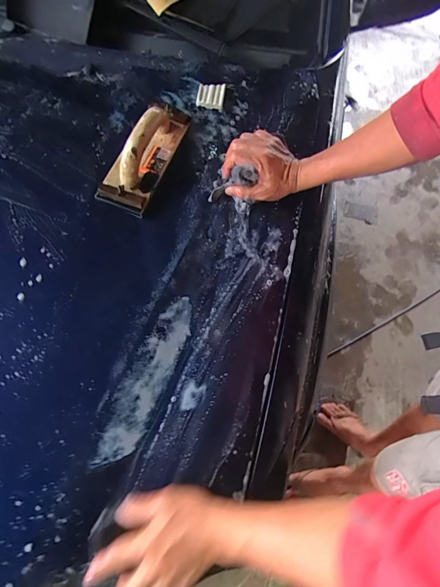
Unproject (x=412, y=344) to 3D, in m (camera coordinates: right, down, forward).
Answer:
(1.126, 0.297, 1.844)

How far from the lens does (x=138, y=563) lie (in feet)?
1.240

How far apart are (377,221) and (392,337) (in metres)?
0.939

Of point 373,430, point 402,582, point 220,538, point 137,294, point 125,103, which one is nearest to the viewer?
point 402,582

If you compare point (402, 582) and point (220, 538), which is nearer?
point (402, 582)

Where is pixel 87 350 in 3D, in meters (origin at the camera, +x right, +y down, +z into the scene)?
(-0.193, 0.084, 0.459)

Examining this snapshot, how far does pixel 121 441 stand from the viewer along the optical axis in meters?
0.439

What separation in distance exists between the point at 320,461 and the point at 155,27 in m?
1.321

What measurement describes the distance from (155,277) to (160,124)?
0.266m

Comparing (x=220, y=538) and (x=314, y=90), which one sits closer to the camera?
(x=220, y=538)

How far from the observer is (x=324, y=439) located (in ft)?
3.608

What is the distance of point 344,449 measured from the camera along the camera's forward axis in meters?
1.081

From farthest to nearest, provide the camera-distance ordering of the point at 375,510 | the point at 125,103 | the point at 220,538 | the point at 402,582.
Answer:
the point at 125,103, the point at 220,538, the point at 375,510, the point at 402,582

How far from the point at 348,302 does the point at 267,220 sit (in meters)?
1.563

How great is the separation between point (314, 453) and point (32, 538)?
91.3cm

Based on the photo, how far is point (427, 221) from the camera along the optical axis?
7.630 feet

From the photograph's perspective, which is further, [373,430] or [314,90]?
[373,430]

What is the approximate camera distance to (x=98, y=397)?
442mm

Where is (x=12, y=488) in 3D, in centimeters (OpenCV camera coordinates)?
(-27.1, 25.4, 41.1)

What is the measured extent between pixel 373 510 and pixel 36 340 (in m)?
0.457

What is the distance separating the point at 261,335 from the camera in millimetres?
508

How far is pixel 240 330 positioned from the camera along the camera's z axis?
0.503m

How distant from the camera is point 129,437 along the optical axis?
44.3cm
